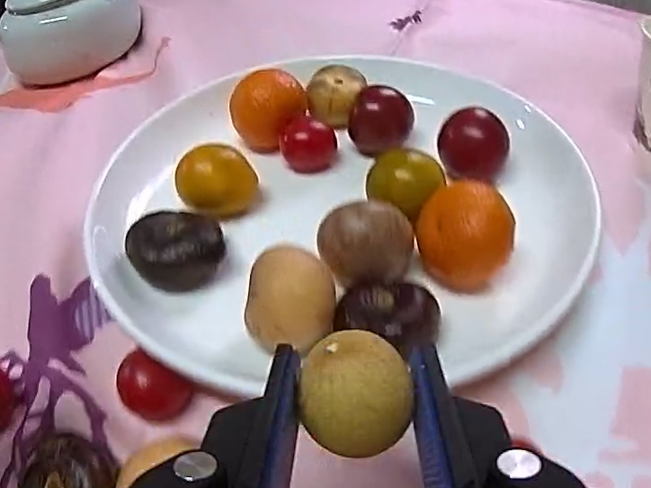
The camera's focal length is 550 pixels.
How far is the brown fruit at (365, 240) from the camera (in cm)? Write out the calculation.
Actual size ≈ 3.3 cm
Edges: (361, 201), (370, 282)
Size in the image = √((370 - 361)² + (282 - 201)²) = 81 px
Distance = focal length × actual size / size in the image = 550 × 3.3 / 81 = 22.4 cm
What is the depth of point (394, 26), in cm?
44.5
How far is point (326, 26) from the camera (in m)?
0.46
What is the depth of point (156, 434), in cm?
20.0
